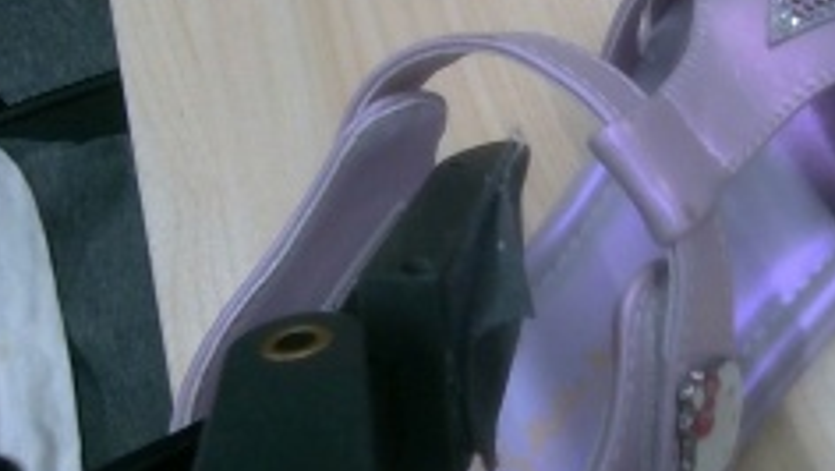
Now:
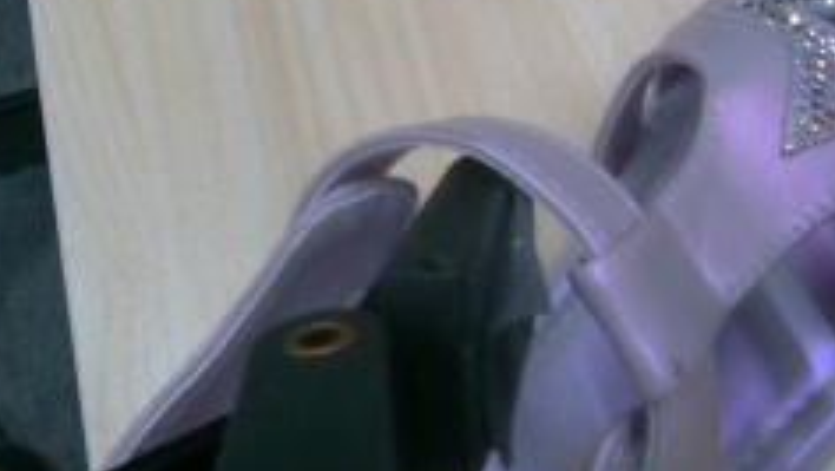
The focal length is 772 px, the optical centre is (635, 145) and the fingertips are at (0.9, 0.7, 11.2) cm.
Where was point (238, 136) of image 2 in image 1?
[287, 71]
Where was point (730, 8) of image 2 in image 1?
out of view
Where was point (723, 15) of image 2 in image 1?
out of view
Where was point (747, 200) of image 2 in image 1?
[740, 86]
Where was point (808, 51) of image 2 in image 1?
out of view
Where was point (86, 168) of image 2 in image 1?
[157, 103]
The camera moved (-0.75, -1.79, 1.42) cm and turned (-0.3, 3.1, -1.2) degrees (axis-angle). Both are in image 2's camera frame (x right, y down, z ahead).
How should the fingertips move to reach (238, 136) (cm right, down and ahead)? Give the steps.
Same point in image 1: (287, 71)
Lens distortion: small
Corrected for the turn = (287, 71) rotated by (0.3, -3.1, 1.2) degrees = (237, 57)
Disparity in y = 57 − 136 = -79 px
Pixels from centre = 57 − 145 = -88 px
Depth = (focal length × move down − pixels from centre × move ahead) ÷ disparity = (772 × (-1.79) − (-88) × 1.42) ÷ (-79) = (-1381.88 − (-124.96)) ÷ (-79) = -1256.92 ÷ (-79) = 15.9 cm
Right of the camera = (x − centre x) × depth ÷ focal length = (238 − 635) × 15.9 ÷ 772 = -8.2 cm
Down from the camera = (y − centre y) × depth ÷ focal length = (136 − 145) × 15.9 ÷ 772 = -0.2 cm
From the fingertips = (right, down, depth) − fingertips = (-8.2, -0.2, 15.9) − (0.9, 0.7, 11.2) = (-9.1, -0.9, 4.7) cm
Between the fingers? no
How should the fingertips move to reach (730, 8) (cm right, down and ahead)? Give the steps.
Same point in image 1: out of view, so can't triangulate
Depth ≈ 11.0 cm
Right of the camera = (x − centre x) × depth ÷ focal length = (730 − 635) × 11.0 ÷ 772 = 1.4 cm
Down from the camera = (y − centre y) × depth ÷ focal length = (8 − 145) × 11.0 ÷ 772 = -2.0 cm
From the fingertips = (right, down, depth) − fingertips = (1.4, -2.0, 11.0) − (0.9, 0.7, 11.2) = (0.5, -2.7, -0.2) cm
Between the fingers? no
